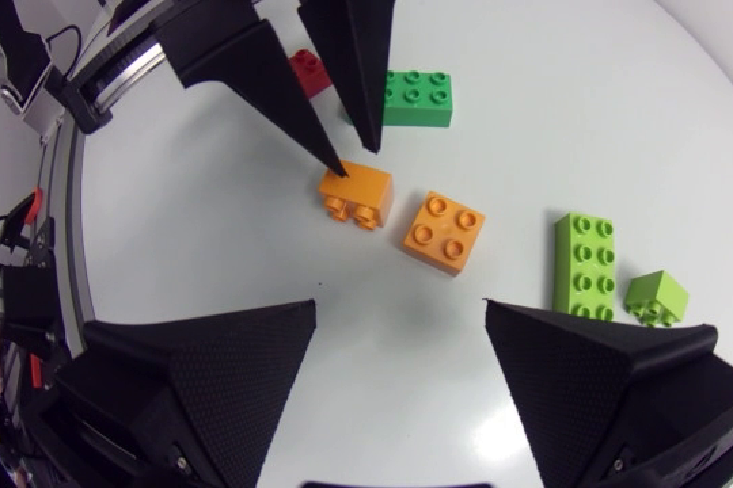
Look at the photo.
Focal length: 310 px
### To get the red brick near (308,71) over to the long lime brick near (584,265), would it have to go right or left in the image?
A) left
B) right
B

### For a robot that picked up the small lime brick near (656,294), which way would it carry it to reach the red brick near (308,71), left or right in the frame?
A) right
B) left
B

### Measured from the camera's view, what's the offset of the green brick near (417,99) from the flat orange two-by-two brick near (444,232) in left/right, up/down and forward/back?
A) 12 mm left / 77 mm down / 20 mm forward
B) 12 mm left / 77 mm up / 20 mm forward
B

